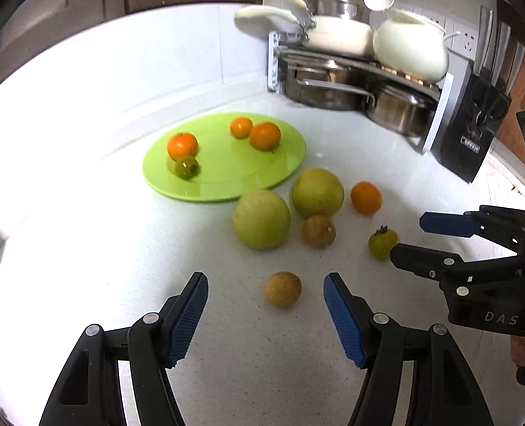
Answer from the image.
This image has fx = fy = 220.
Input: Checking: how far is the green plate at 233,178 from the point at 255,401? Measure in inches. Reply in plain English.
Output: I get 8.7 inches.
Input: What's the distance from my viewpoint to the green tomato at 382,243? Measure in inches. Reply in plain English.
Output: Looks like 6.4 inches.
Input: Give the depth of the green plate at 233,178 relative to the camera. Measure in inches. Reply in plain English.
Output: It's 9.8 inches away.
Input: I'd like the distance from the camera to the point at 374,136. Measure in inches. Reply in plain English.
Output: Depth: 13.7 inches.
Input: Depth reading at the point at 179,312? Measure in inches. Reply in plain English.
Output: About 3.1 inches.
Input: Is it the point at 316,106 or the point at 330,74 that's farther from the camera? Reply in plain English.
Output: That's the point at 316,106.
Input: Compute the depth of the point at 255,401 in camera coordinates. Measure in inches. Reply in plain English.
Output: About 4.1 inches.
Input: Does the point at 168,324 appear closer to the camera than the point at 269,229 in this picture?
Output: yes
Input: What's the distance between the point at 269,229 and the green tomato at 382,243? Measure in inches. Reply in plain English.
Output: 3.9 inches
